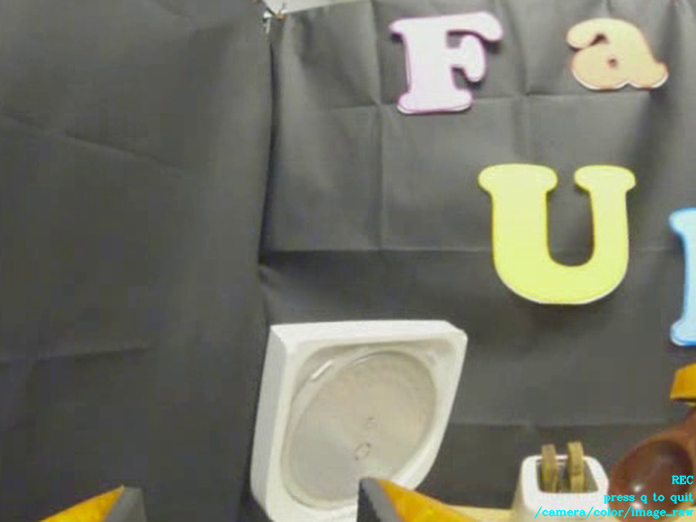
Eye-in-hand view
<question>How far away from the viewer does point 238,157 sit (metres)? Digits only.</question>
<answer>1.171</answer>
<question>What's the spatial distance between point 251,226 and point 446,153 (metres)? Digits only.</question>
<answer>0.524</answer>
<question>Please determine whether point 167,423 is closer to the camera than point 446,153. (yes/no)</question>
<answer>Yes.</answer>
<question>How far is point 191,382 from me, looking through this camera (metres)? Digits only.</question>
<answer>0.958</answer>
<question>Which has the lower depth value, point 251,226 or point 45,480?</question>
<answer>point 45,480</answer>
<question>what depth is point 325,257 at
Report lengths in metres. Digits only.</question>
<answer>1.175</answer>
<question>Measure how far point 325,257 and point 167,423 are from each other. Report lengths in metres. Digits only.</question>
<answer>0.570</answer>
